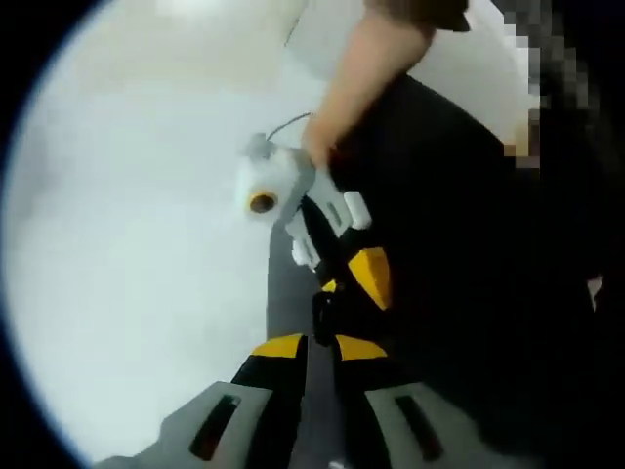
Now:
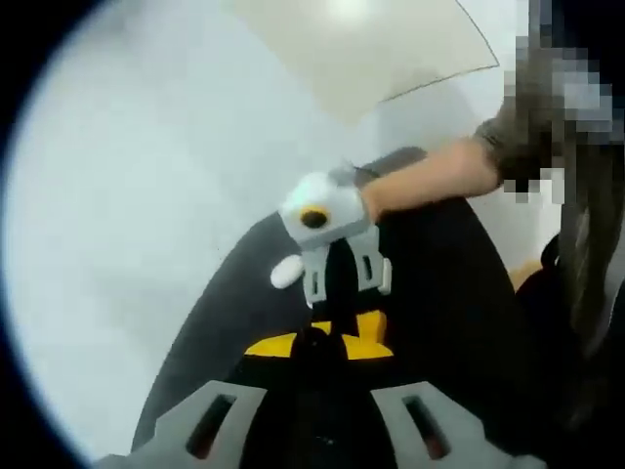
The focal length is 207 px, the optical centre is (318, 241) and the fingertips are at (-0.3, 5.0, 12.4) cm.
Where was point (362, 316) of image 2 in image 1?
[352, 261]
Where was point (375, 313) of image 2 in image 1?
[360, 253]
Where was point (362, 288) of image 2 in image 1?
[339, 235]
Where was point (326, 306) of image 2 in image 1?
[326, 264]
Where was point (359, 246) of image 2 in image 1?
[320, 196]
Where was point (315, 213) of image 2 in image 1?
[259, 198]
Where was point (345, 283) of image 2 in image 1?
[327, 237]
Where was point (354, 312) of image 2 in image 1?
[347, 257]
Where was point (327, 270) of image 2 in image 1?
[309, 232]
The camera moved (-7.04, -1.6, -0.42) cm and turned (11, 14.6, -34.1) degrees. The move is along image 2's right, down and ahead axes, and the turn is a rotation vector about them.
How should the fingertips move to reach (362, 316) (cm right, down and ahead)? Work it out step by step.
In image 1: (352, 261)
Lens distortion: small
With the camera's turn undone = (352, 261) rotated by (-11, -14.6, 34.1) degrees = (272, 301)
Parallax in x = 272 − 362 = -90 px
Pixels from centre = 272 − 318 = -46 px
Depth = (focal length × move right − pixels from centre × move ahead) ÷ parallax = (207 × (-7.04) − (-46) × (-0.42)) ÷ (-90) = (-1457.28 − 19.32) ÷ (-90) = -1476.6 ÷ (-90) = 16.4 cm
Right of the camera ≈ 3.7 cm
Down from the camera ≈ 6.3 cm
From the fingertips = (right, down, depth) − fingertips = (3.7, 6.3, 16.4) − (-0.3, 5.0, 12.4) = (4.0, 1.3, 4.0) cm
If I closed now, would that point be between the fingertips? no
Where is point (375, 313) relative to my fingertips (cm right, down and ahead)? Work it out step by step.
In image 1: (360, 253)
Lens distortion: small
With the camera's turn undone = (360, 253) rotated by (-11, -14.6, 34.1) degrees = (284, 298)
Parallax in x = 284 − 375 = -91 px
Pixels from centre = 284 − 318 = -34 px
Depth = (focal length × move right − pixels from centre × move ahead) ÷ parallax = (207 × (-7.04) − (-34) × (-0.42)) ÷ (-91) = (-1457.28 − 14.28) ÷ (-91) = -1471.56 ÷ (-91) = 16.2 cm
Right of the camera ≈ 4.8 cm
Down from the camera ≈ 6.0 cm
From the fingertips = (right, down, depth) − fingertips = (4.8, 6.0, 16.2) − (-0.3, 5.0, 12.4) = (5.1, 1.0, 3.8) cm
If I closed now, would that point be between the fingertips? no
